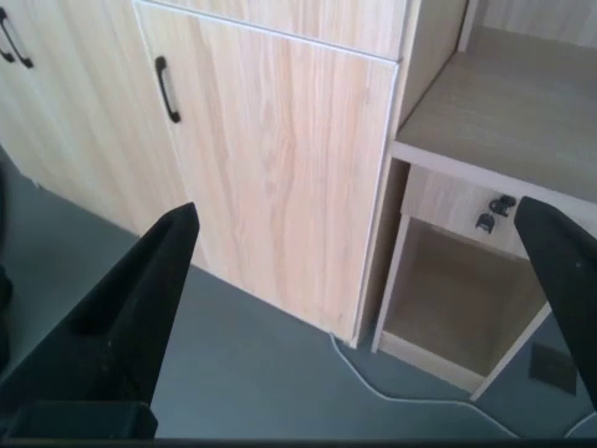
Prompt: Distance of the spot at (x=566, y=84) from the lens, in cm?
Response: The spot at (x=566, y=84) sits 61.3 cm from the camera.

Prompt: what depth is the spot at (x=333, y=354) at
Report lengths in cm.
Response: The spot at (x=333, y=354) lies at roughly 96.2 cm from the camera.

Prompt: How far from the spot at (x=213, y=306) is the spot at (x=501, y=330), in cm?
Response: Measured point to point, the spot at (x=501, y=330) and the spot at (x=213, y=306) are 67.1 cm apart.

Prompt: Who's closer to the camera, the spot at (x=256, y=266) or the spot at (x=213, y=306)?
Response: In this photo, of the spot at (x=256, y=266) and the spot at (x=213, y=306), the one closer to the camera is the spot at (x=256, y=266).

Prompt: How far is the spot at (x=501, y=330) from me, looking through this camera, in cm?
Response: The distance between the camera and the spot at (x=501, y=330) comes out to 83.2 cm.

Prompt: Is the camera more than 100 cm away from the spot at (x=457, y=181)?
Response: no

